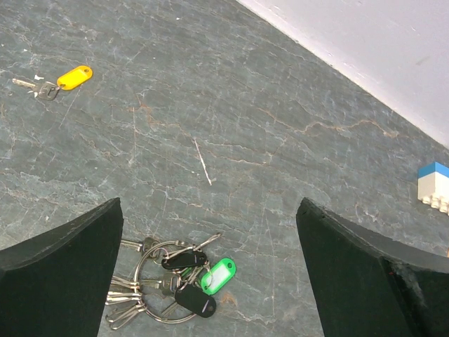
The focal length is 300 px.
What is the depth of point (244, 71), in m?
0.477
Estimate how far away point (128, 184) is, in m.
0.353
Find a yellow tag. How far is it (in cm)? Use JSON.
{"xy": [81, 74], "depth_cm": 39.2}
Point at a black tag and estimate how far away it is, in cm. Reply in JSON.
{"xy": [192, 298], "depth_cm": 31.2}
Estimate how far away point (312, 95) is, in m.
0.497
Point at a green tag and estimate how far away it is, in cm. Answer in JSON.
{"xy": [223, 270], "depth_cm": 33.7}
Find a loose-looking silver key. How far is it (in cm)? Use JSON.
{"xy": [47, 89], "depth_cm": 37.3}
